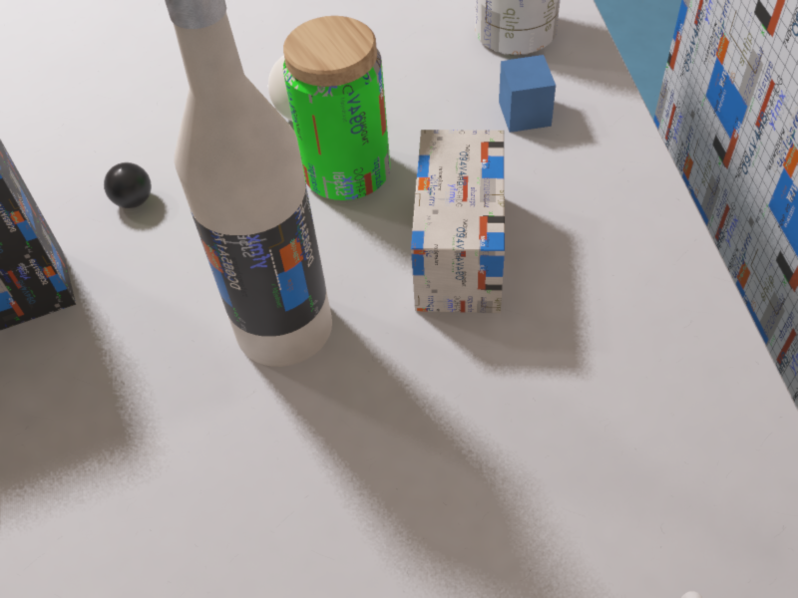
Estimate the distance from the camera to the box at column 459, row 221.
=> ~63.7 centimetres.
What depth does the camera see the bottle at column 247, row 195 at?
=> ~51.4 centimetres.
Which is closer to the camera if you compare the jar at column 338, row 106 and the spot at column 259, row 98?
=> The spot at column 259, row 98.
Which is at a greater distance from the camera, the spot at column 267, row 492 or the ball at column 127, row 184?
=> The ball at column 127, row 184.
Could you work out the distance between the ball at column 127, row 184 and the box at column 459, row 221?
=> ~29.5 centimetres.
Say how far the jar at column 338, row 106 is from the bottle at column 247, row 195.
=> ~18.3 centimetres.
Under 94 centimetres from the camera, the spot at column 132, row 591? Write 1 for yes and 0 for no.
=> 1
